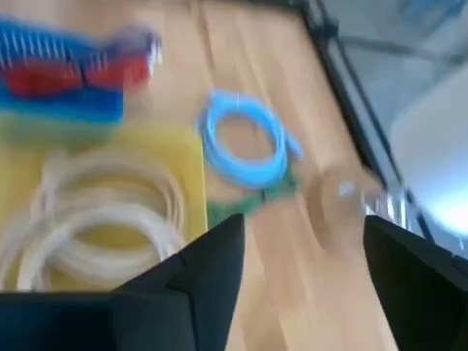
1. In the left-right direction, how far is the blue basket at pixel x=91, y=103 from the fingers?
Best guess: 20.2cm to the left.
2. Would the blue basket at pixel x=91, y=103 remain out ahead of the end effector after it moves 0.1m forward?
yep
